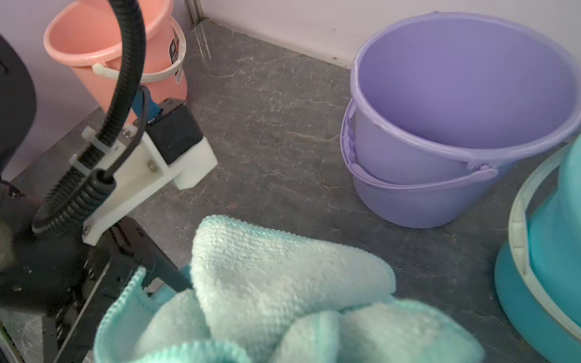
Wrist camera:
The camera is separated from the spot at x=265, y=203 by 18.9 in.
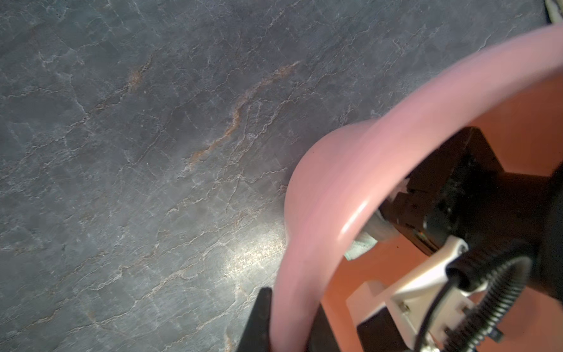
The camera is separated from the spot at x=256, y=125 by 10.1 in.
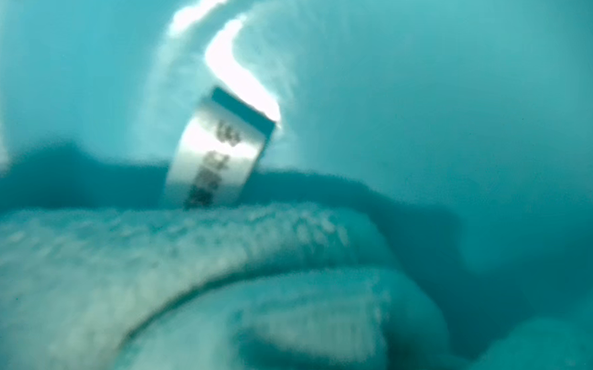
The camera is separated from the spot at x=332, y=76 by 3.6 in.
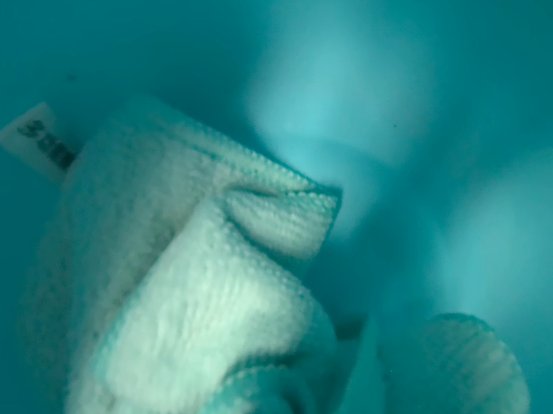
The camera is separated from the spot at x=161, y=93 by 3.6 in.
